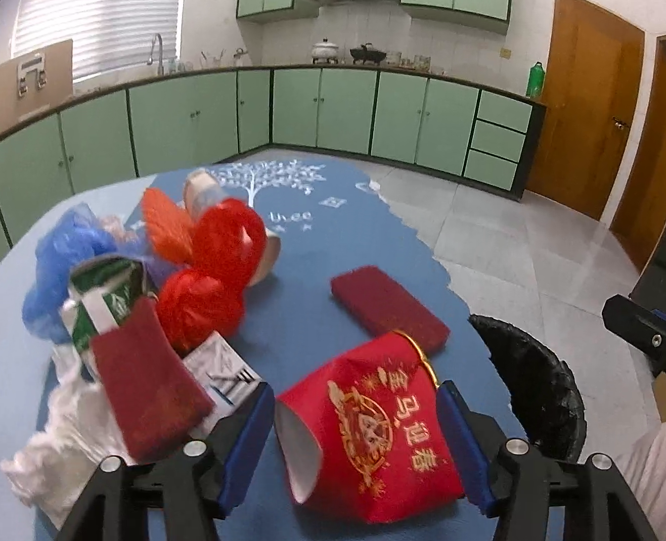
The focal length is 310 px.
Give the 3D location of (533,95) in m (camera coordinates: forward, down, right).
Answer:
(1.607, -1.303, 1.372)

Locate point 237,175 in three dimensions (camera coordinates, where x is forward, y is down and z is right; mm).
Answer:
(440, -145, -145)

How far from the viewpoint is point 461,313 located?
0.738 ft

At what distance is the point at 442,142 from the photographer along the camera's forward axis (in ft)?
6.450

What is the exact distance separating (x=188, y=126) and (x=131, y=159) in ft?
1.517

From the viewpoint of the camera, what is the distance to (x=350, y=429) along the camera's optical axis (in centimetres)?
11.3

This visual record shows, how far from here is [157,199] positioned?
23.6cm

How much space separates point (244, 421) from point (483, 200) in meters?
2.092

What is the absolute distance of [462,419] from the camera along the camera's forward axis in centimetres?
8.0

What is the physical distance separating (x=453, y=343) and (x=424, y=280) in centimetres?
6.7

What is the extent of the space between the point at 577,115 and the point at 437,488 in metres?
2.859

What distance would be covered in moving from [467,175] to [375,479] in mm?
2254

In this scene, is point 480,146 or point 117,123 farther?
point 480,146

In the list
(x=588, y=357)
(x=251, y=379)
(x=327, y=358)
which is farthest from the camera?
(x=588, y=357)

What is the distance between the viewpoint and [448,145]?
6.415 ft

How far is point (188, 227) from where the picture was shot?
20.4 centimetres

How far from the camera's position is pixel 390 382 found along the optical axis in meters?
0.139

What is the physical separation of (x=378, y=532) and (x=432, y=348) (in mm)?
109

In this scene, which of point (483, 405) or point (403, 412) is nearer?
point (403, 412)

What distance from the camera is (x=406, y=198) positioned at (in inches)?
67.58

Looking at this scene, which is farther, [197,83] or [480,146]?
[480,146]

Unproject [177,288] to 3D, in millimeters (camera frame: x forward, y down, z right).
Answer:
(153, 8, -84)

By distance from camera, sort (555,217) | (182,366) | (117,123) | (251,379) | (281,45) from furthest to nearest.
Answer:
(281,45), (555,217), (117,123), (251,379), (182,366)
